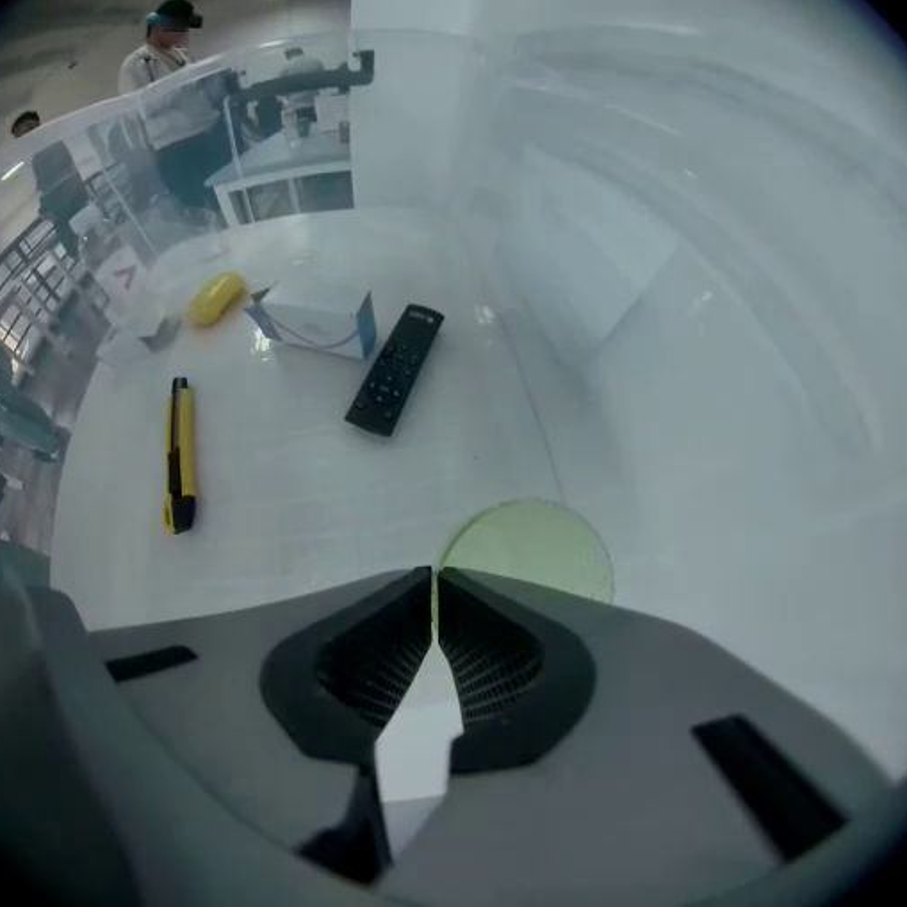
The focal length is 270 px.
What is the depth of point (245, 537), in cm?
20.8
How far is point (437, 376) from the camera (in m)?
0.282
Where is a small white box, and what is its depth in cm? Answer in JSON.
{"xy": [316, 323], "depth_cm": 23.8}
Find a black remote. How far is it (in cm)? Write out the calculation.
Pixel: (396, 367)
Opposite edges: (376, 358), (416, 378)
Apparent span = √((416 - 376)² + (378 - 358)²) = 45 px
Actual span ≈ 4.7 cm
Depth = focal length × actual span / apparent span = 270 × 4.7 / 45 = 28.2 cm
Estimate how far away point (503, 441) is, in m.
0.265
